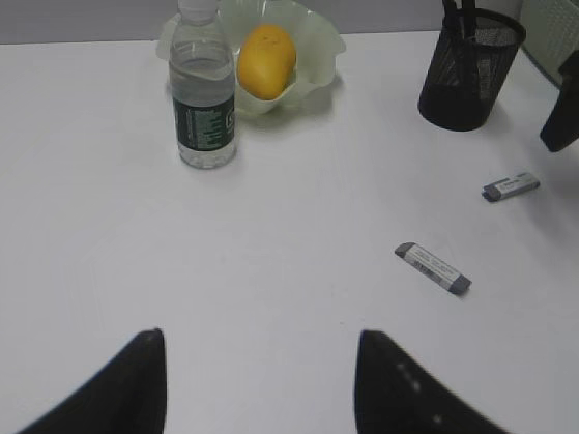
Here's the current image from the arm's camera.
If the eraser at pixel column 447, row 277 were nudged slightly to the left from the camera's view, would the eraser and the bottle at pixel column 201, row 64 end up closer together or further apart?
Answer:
Closer together.
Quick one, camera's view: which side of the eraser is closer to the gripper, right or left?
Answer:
Left.
